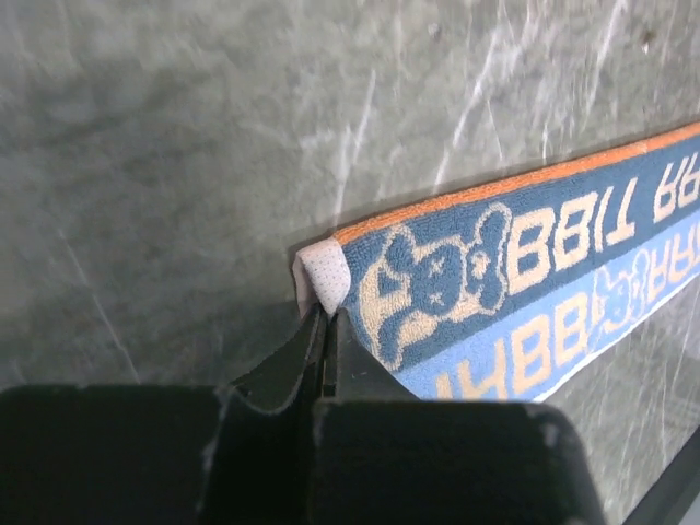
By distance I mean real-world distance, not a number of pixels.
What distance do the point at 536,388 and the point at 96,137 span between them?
0.246 meters

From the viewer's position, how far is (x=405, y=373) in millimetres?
183

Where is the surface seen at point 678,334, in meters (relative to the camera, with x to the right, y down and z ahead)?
(0.304, 0.063, 0.389)

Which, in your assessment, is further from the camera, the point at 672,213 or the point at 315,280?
the point at 672,213

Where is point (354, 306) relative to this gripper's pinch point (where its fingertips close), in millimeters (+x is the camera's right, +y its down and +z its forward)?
(8, -2, 12)

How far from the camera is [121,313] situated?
0.388 ft

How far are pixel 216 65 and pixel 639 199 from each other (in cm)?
27.5

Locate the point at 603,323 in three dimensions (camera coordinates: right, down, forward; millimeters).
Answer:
(169, 38, 282)

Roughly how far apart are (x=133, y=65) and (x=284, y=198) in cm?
5.5

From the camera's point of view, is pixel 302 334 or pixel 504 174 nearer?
pixel 302 334

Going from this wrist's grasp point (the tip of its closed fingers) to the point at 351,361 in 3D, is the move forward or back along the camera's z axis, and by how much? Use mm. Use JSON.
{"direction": "back", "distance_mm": 55}

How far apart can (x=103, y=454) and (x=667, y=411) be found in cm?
52.3

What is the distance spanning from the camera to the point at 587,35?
21.8cm

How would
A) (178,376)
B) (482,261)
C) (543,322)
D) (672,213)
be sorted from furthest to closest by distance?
1. (672,213)
2. (543,322)
3. (482,261)
4. (178,376)

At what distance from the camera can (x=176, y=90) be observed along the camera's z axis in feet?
0.378

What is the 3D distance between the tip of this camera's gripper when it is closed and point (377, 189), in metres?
0.050

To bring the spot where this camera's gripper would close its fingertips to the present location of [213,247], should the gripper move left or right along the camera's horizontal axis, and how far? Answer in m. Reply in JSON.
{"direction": "left", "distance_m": 0.035}

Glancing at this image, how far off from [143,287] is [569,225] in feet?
0.707

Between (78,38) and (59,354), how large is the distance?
0.079 m

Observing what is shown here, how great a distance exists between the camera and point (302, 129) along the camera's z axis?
138 mm

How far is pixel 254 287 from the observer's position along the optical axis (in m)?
0.139

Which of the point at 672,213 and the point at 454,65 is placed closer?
the point at 454,65

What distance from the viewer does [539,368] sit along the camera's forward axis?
0.805 ft

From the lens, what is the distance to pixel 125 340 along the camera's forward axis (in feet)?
0.393

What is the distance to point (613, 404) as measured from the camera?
1.088ft

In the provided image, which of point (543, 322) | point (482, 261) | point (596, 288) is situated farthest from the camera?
point (596, 288)

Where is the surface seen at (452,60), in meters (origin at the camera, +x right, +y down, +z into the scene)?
(0.041, -0.081, 0.169)
